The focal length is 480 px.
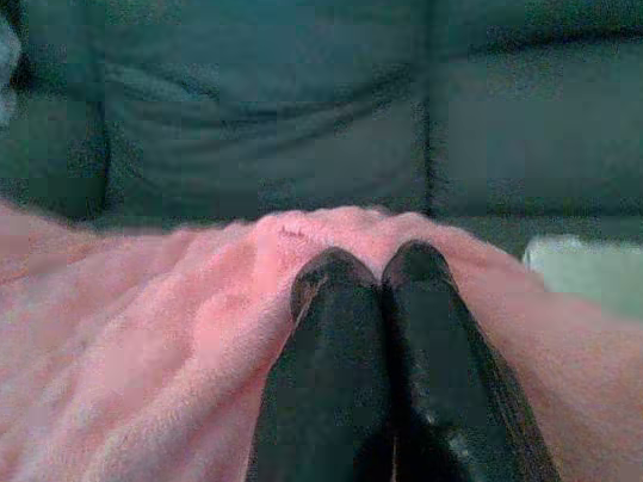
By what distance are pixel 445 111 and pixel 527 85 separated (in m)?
0.111

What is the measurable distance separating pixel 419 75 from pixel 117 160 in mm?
470

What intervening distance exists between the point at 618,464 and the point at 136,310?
113 millimetres

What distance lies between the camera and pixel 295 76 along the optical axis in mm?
639

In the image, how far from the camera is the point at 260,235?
0.447 ft

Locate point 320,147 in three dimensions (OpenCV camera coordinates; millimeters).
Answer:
(-2, -130, 663)

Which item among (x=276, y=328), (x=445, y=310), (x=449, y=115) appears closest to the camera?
(x=445, y=310)

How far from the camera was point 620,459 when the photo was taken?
2.63 inches

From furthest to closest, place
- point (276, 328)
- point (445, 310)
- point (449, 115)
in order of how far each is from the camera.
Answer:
point (449, 115) > point (276, 328) > point (445, 310)

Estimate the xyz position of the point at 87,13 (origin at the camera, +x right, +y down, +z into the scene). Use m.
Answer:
(-0.349, -0.339, 0.715)

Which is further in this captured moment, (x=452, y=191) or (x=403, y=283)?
(x=452, y=191)

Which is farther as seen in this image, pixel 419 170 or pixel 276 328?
pixel 419 170

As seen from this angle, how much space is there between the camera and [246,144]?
66.7 centimetres

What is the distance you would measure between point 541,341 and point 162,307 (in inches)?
3.57

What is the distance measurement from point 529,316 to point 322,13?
0.605m

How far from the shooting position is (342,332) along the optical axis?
0.065 metres

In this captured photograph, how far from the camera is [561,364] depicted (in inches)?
3.07

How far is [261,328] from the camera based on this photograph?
0.091 meters

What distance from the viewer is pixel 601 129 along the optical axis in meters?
0.596

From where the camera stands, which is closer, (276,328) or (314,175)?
(276,328)

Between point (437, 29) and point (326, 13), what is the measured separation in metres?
0.155

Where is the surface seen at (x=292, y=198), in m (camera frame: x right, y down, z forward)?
(-0.040, -0.059, 0.674)

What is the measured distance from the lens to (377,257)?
0.095 m
